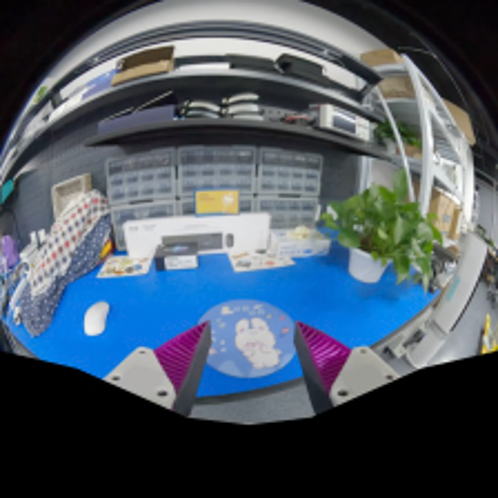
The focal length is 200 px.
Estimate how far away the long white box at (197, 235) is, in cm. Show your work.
Physical span ≈ 13.6 cm
Endpoints: (196, 215), (198, 253)
Span in the image = √((198 - 196)² + (253 - 215)²) = 38 px
Depth = focal length · physical span / span in the image = 200 · 13.6 / 38 = 71.6 cm
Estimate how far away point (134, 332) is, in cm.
34.9
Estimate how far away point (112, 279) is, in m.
0.52
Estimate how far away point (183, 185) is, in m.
0.64
